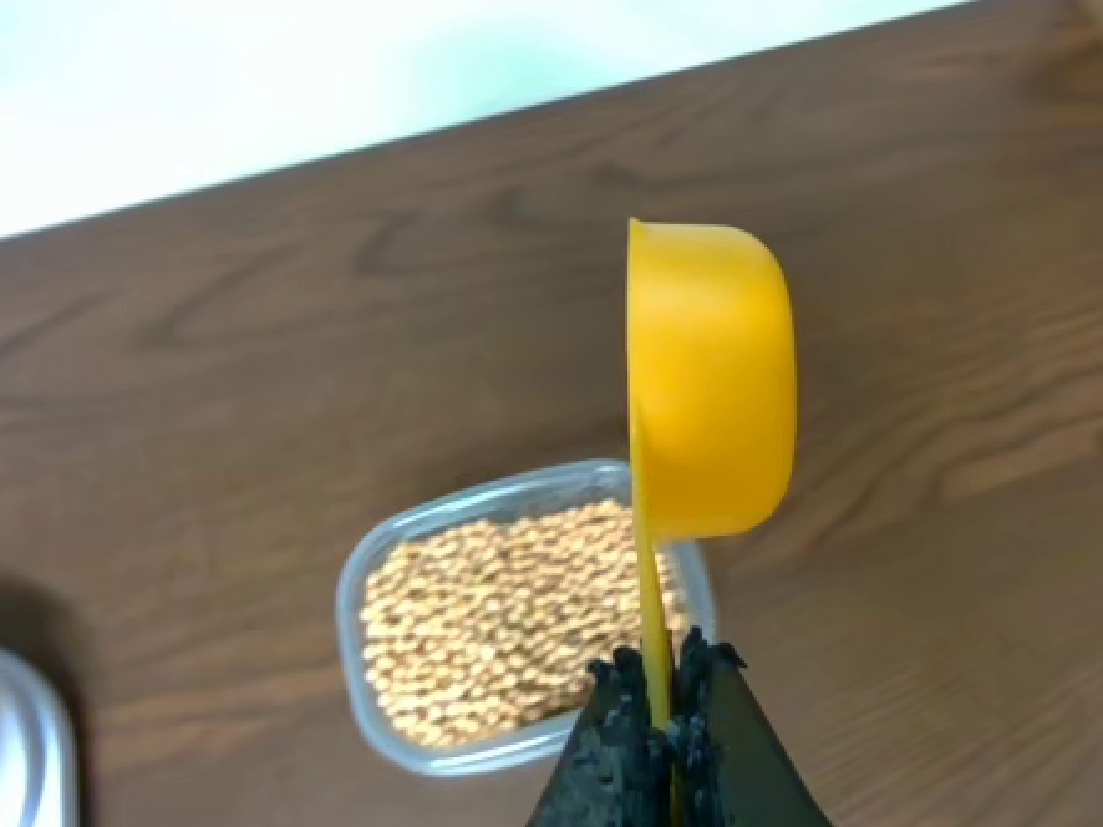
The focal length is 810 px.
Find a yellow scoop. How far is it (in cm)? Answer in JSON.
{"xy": [710, 340], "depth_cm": 11.4}
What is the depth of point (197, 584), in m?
0.432
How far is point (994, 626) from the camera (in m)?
0.429
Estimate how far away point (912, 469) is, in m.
0.465
